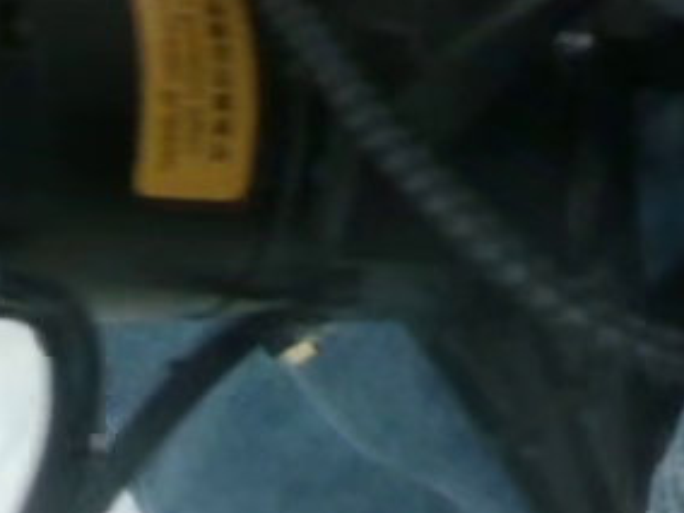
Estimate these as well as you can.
The spot at (391, 292) sits 8.7 inches from the camera.
The spot at (201, 179) is at a depth of 7.5 inches.
In camera coordinates, the spot at (323, 66) has a depth of 7.6 inches.
